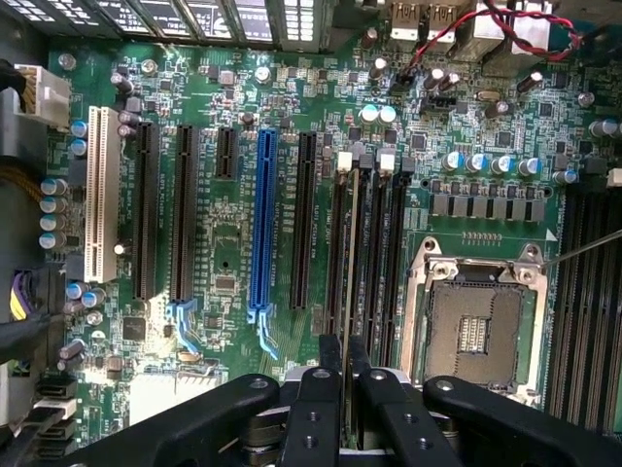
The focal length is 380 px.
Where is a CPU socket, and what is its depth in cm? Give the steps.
Pixel: (476, 322)
Edges: (404, 315), (542, 324)
Apparent size = sqrt((542 - 404)^2 + (324 - 315)^2) = 138 px
Physical size ≈ 7.6 cm
Depth = focal length * physical size / apparent size = 380 * 7.6 / 138 = 20.9 cm
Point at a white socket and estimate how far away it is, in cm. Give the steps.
Pixel: (98, 195)
Edges: (100, 282), (105, 107)
Apparent size = sqrt((105 - 100)^2 + (282 - 107)^2) = 175 px
Physical size ≈ 8.4 cm
Depth = focal length * physical size / apparent size = 380 * 8.4 / 175 = 18.2 cm
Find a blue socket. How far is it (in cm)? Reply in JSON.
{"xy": [260, 224], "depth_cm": 19.3}
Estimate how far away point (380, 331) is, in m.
0.202
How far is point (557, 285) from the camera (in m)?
0.205
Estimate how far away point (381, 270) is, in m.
0.201
